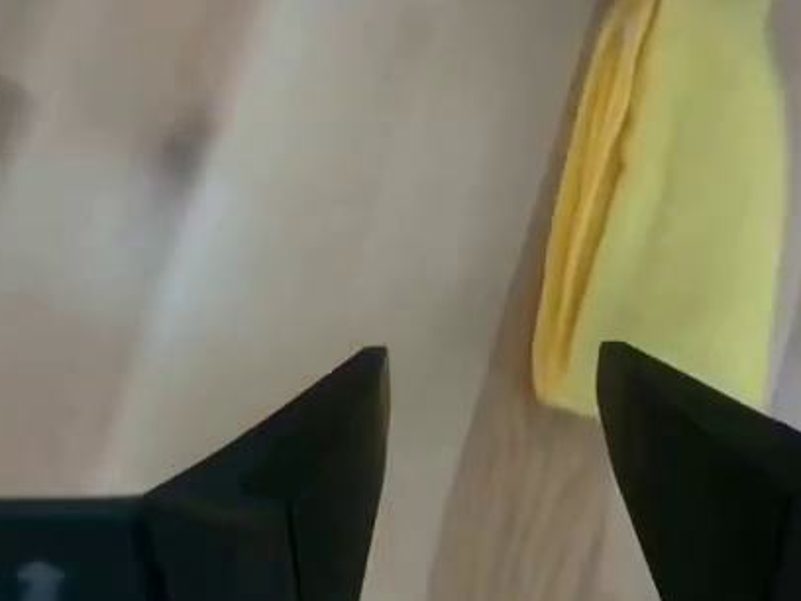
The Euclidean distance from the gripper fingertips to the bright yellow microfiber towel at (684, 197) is 0.10 m.
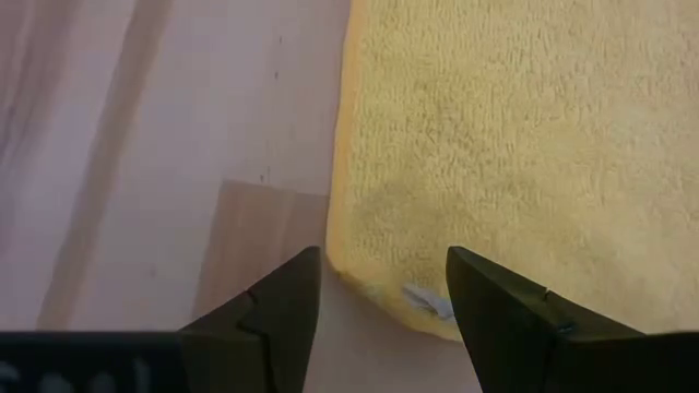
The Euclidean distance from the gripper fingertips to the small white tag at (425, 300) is 0.02 m.
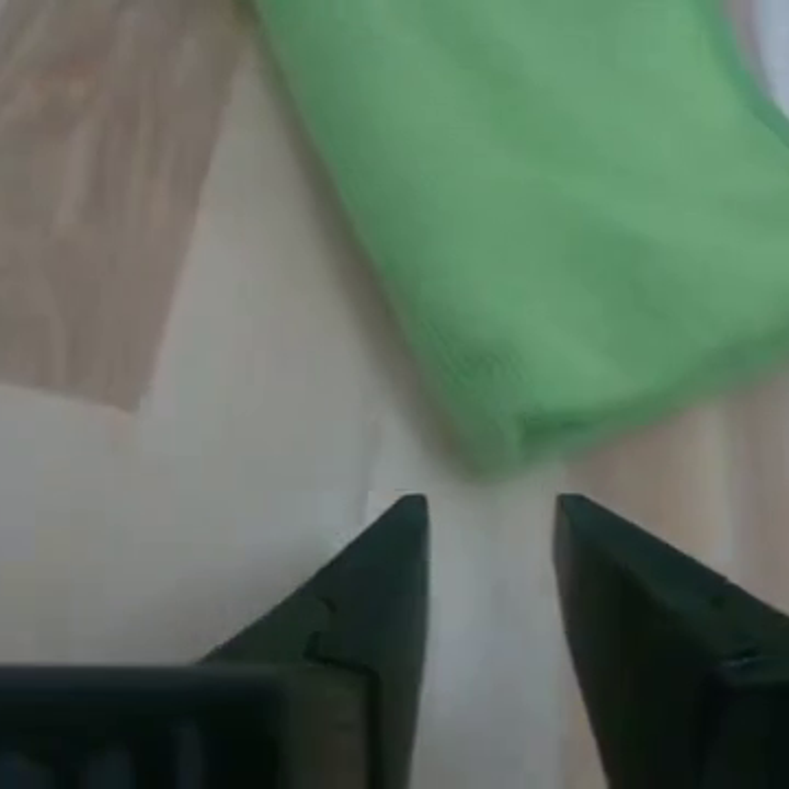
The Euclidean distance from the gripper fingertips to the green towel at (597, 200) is 0.10 m.
